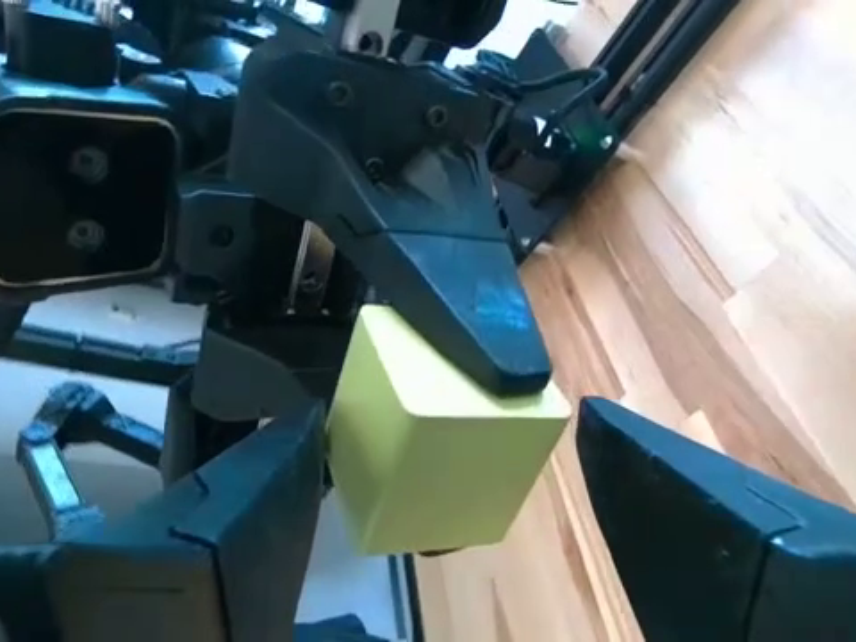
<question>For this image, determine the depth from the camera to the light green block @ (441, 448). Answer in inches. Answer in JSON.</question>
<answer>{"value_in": 3.5}</answer>
